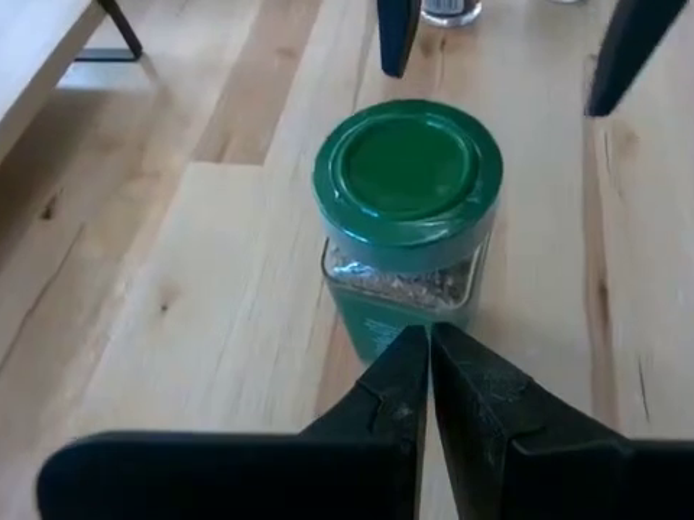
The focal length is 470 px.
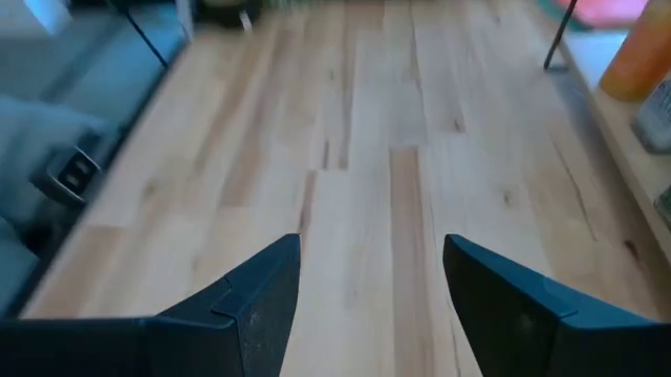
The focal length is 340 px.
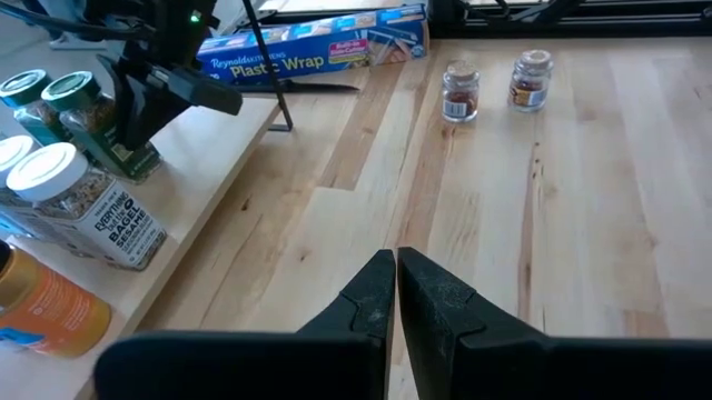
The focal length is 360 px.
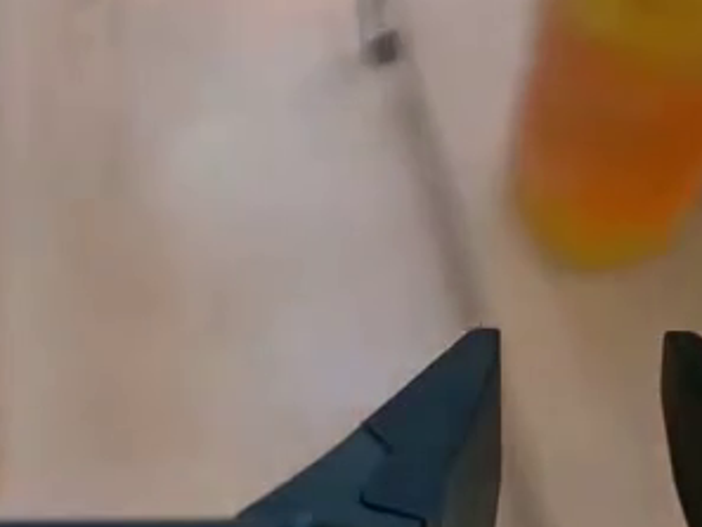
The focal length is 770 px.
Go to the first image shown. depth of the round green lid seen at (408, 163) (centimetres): 10.8
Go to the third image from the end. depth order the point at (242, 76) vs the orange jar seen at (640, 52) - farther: point at (242, 76)
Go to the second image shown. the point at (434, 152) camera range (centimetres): 36.7
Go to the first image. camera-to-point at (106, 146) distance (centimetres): 28.8
